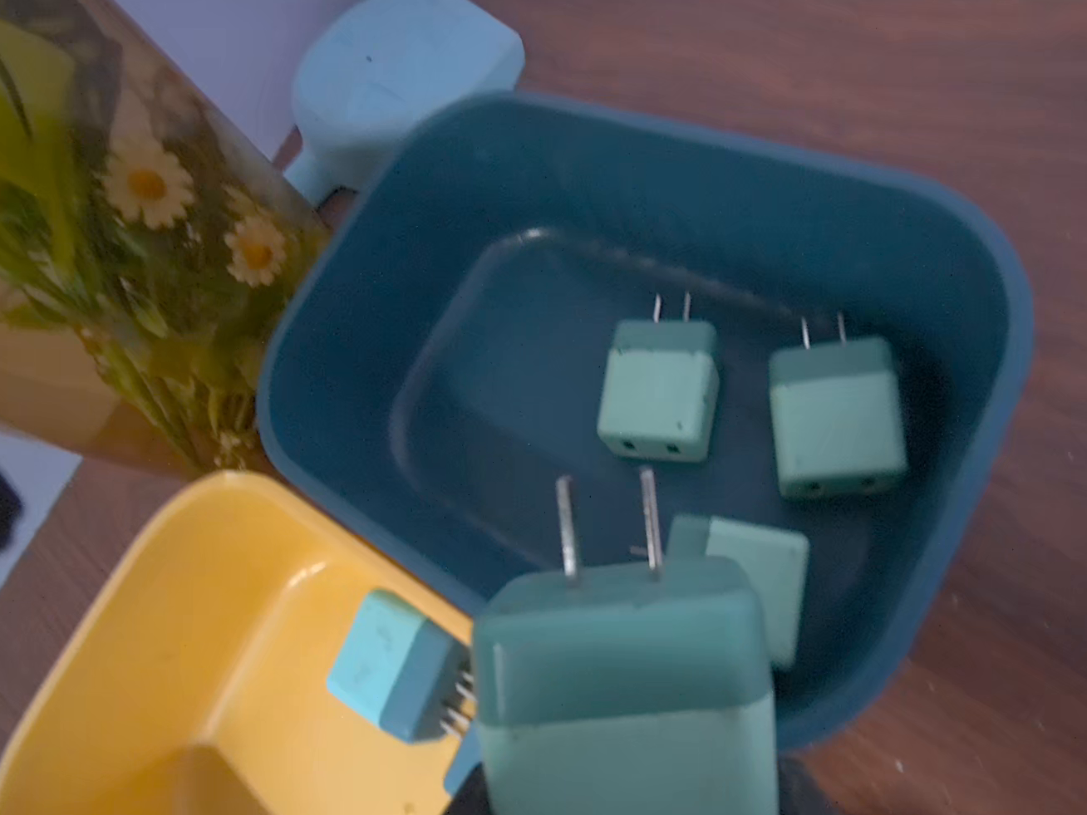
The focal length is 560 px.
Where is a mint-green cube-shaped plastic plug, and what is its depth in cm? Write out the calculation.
Pixel: (833, 383)
Endpoints: (828, 342), (844, 493)
Size in pixels = √((844 − 828)² + (493 − 342)²) = 152 px
True size ≈ 5.3 cm
Distance = focal length × true size ÷ size in pixels = 560 × 5.3 ÷ 152 = 19.5 cm
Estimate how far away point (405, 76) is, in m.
0.332
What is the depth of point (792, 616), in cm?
18.4
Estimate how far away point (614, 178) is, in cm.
22.8
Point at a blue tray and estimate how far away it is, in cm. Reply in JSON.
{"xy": [545, 210], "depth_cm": 26.2}
